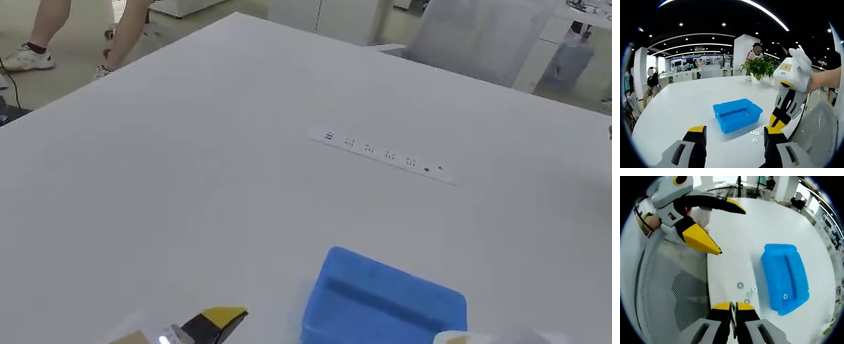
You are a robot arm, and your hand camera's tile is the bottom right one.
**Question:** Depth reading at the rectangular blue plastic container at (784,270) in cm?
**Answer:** 19.2 cm

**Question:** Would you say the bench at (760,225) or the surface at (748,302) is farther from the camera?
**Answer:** the bench at (760,225)

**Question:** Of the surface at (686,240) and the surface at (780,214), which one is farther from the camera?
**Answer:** the surface at (780,214)

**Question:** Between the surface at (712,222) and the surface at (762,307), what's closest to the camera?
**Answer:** the surface at (762,307)

